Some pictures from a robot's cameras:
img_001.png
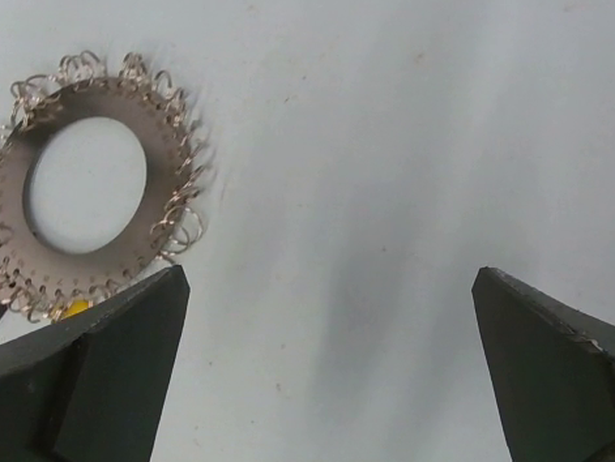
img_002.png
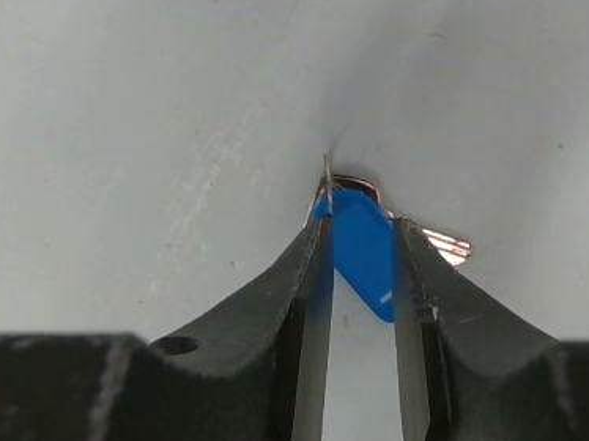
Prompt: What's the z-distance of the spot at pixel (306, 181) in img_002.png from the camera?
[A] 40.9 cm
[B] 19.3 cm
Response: B

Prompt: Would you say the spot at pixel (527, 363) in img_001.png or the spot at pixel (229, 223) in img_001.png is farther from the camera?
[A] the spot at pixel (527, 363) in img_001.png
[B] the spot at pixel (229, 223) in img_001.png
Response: B

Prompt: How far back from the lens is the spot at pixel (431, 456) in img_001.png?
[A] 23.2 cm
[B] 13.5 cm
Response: A

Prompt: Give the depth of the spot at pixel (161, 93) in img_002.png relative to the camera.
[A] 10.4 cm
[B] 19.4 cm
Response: B

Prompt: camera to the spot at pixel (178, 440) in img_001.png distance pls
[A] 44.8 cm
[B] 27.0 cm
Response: B

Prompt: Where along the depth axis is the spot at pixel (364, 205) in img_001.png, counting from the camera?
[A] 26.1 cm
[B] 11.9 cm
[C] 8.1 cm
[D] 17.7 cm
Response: A

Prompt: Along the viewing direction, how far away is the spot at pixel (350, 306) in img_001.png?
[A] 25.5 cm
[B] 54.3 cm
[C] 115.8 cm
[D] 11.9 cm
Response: A

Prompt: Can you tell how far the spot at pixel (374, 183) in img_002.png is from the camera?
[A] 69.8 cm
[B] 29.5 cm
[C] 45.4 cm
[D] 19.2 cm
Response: D

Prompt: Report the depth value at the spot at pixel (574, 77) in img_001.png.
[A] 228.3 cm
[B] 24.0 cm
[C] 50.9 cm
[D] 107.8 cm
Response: B

